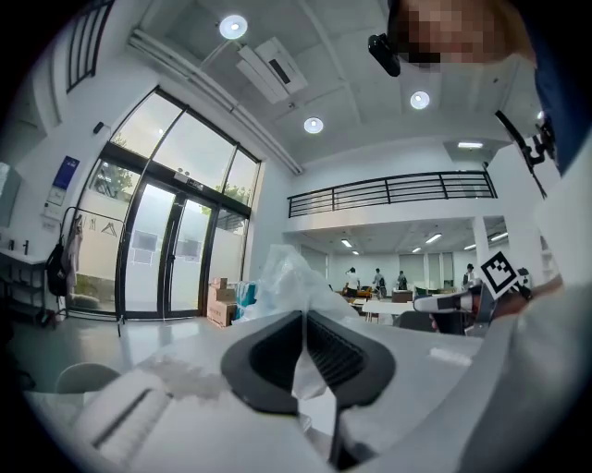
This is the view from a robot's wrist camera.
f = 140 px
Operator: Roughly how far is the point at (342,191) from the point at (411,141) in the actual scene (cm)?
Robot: about 259.5 centimetres
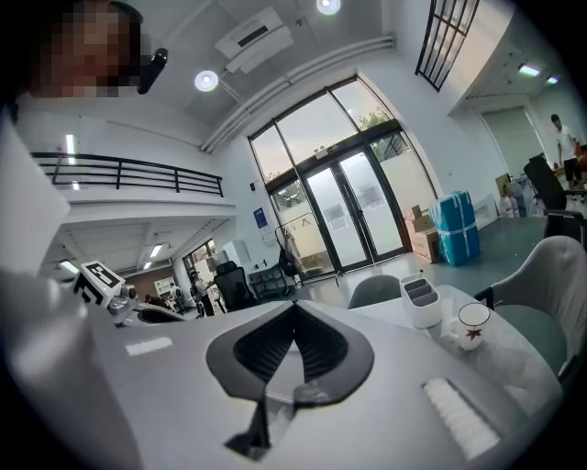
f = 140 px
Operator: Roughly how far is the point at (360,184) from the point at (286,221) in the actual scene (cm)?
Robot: about 184.9 centimetres
